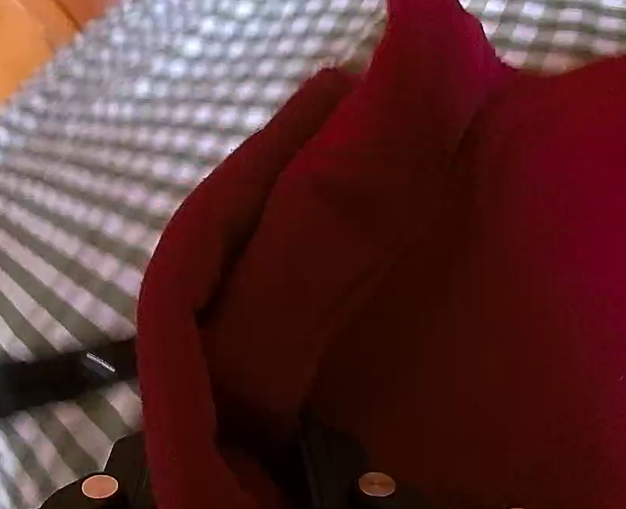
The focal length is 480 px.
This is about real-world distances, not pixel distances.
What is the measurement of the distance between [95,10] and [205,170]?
0.725 m

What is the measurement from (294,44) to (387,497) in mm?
337

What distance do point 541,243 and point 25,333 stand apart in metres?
0.299

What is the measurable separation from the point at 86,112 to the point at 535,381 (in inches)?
17.81

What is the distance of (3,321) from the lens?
0.292 metres

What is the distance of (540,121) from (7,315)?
0.346 metres

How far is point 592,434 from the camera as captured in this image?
0.108 m

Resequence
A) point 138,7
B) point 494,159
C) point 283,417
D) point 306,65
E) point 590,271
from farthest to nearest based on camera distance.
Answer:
point 138,7 > point 306,65 > point 494,159 > point 590,271 > point 283,417

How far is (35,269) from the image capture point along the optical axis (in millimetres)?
313

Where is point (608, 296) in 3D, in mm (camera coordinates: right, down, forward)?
(92, 11, 128)

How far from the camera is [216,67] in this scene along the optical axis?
370mm

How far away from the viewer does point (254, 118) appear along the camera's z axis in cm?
30.9

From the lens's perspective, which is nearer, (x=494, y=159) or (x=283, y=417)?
(x=283, y=417)

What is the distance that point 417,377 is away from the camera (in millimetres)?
132

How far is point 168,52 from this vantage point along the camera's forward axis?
41.9 centimetres

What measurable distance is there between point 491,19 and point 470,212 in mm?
194

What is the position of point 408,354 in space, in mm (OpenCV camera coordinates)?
(28, 29, 136)

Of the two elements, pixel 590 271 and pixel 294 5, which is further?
pixel 294 5

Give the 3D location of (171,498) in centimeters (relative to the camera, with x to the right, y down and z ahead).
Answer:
(-2.3, 4.1, 7.1)

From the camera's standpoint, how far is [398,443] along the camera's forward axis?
0.122 metres

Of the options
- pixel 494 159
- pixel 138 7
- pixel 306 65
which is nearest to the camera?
pixel 494 159

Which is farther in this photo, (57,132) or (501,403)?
(57,132)

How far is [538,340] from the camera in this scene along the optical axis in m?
0.128
